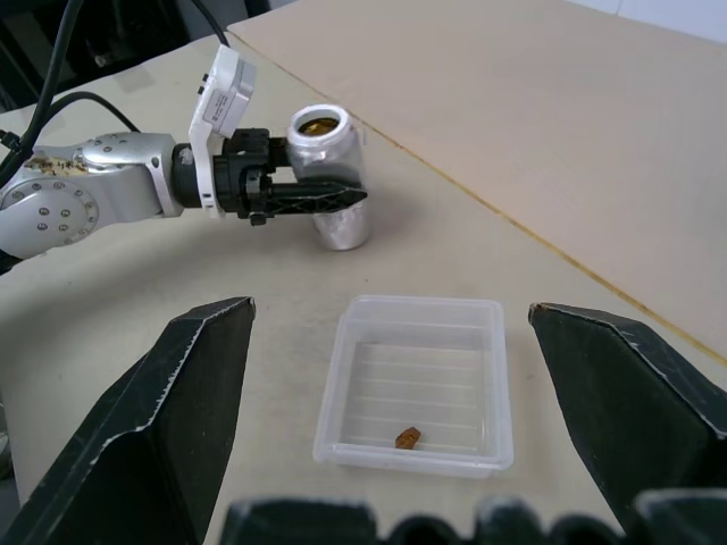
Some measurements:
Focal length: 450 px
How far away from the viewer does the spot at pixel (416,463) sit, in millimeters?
Around 254 millimeters
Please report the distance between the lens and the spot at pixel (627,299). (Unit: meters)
Around 0.317 meters
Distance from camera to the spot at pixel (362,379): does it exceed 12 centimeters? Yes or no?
Yes
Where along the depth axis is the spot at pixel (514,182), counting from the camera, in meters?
Around 0.403 meters
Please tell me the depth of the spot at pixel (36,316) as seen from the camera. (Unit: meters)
Around 0.348 meters
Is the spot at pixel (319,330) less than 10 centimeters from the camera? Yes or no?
No
